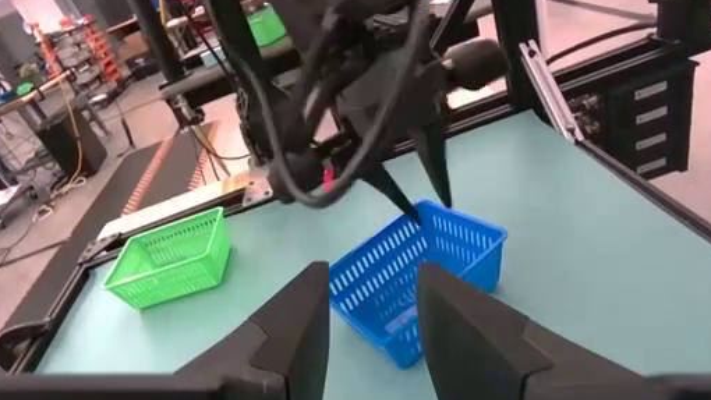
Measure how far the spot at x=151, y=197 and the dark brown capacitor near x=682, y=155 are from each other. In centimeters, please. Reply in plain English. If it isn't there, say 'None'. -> None
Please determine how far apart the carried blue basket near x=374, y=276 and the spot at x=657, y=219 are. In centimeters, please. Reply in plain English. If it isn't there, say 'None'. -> 26.9 centimetres
